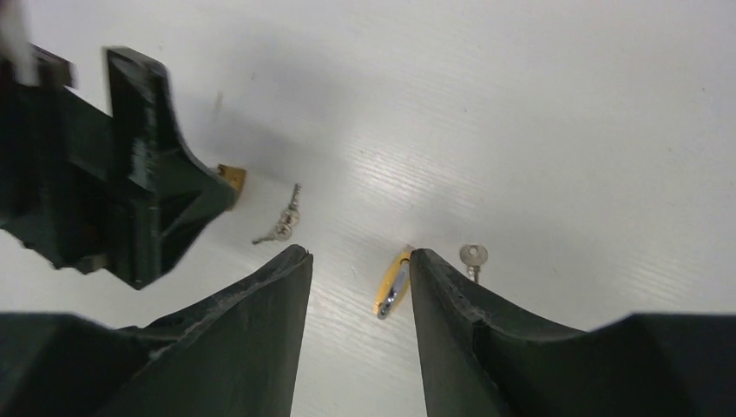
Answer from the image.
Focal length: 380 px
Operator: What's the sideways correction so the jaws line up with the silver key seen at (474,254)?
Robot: Right by 8.3 centimeters
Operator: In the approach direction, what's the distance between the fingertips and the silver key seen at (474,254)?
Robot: 6.9 centimeters
